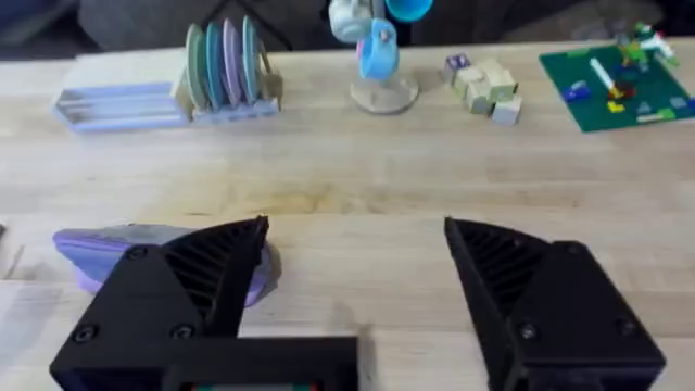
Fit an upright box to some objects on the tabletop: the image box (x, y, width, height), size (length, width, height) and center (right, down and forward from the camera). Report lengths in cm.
wooden block: [485, 70, 33, 32], [3.3, 3.0, 5.9], [20.2, -13.4, 53.1] cm
wooden block: [466, 79, 25, 35], [3.1, 2.9, 3.4], [18.1, -13.4, 54.8] cm
wooden block: [453, 66, 30, 33], [3.3, 2.7, 3.1], [17.2, -16.1, 56.9] cm

